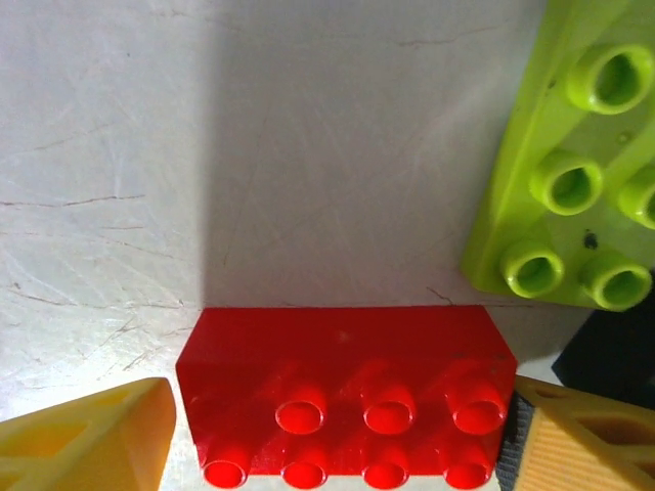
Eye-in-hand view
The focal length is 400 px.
<question>What is the distance between the camera and the red lego @ (348,394) (meters)? Round it. Leave out the unit.</question>
<answer>0.08</answer>
<question>depth check: the lime lego @ (573,174) beyond the point at (423,309)? Reply YES or NO.</question>
<answer>NO</answer>
<question>From the camera, how far is the point at (496,144) (meters)? Round it. Leave out the unit.</question>
<answer>0.07</answer>
<question>quick q: the point at (210,120) under 0.2 m from the cam? Reply YES or NO.</question>
<answer>YES</answer>
<question>Is the point at (278,86) less than 0.2 m out from the lens? Reply YES or NO.</question>
<answer>YES</answer>
